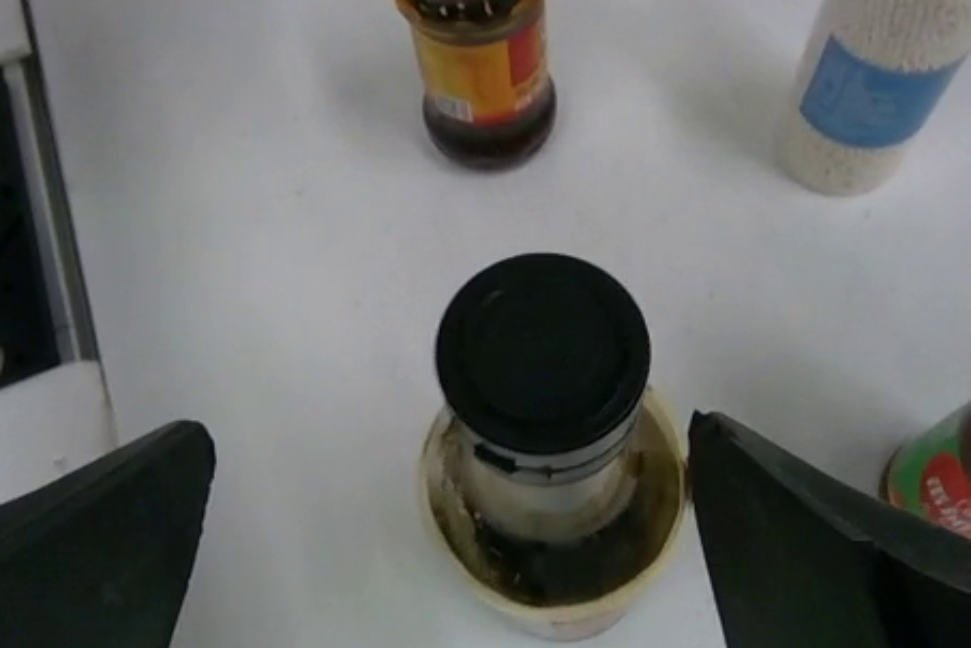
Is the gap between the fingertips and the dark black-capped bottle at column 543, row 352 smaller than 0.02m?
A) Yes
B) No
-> B)
